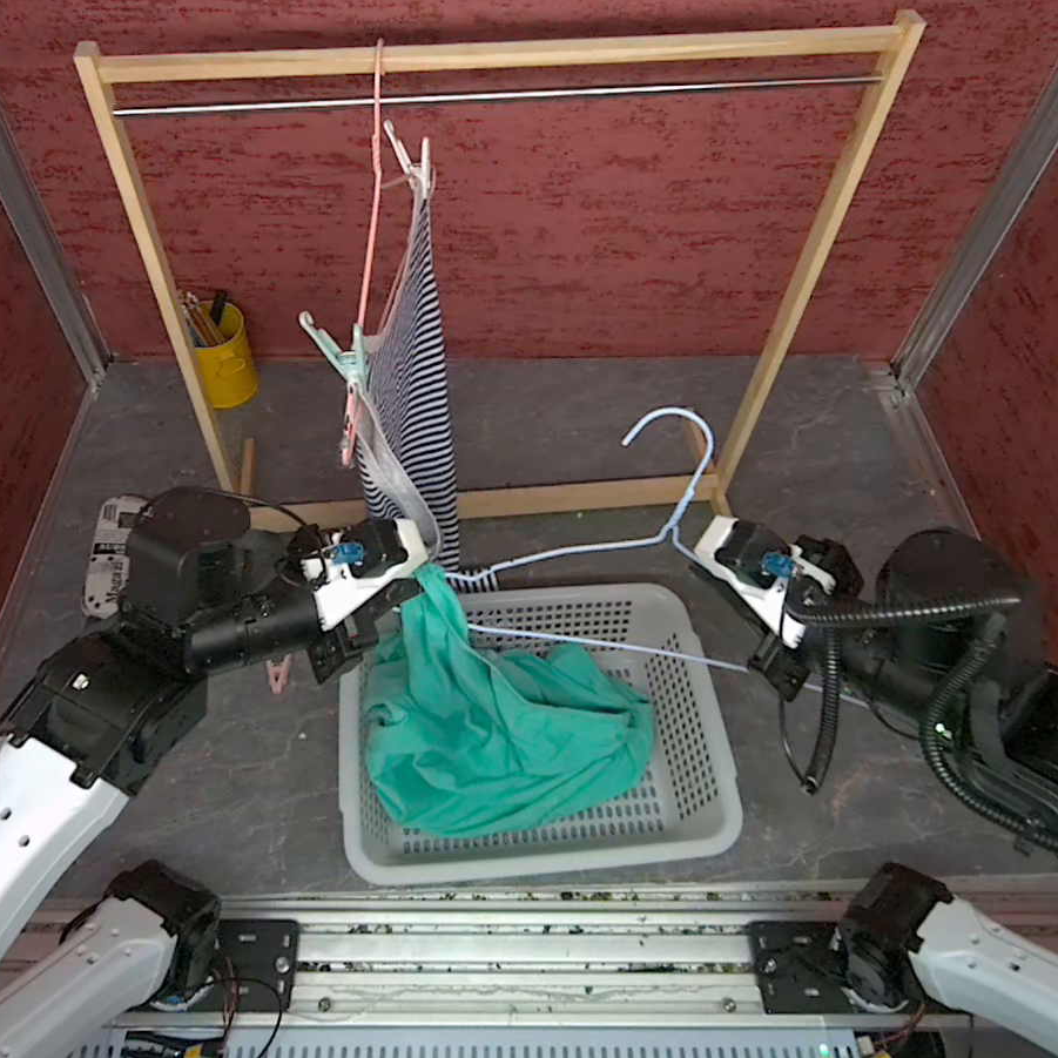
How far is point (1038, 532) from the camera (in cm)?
100.3
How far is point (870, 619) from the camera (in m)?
0.53
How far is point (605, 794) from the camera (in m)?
0.84
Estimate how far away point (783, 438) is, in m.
1.16
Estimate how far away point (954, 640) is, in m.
0.44
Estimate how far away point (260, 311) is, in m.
1.19
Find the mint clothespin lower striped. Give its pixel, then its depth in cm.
(352, 364), 60.7 cm
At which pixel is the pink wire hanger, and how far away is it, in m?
(348, 449), 0.592 m
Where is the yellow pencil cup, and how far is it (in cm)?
(230, 381), 112.3 cm
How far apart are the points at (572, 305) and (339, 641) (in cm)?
72.7
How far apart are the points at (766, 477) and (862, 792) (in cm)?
39.9
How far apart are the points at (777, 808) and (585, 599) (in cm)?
27.8
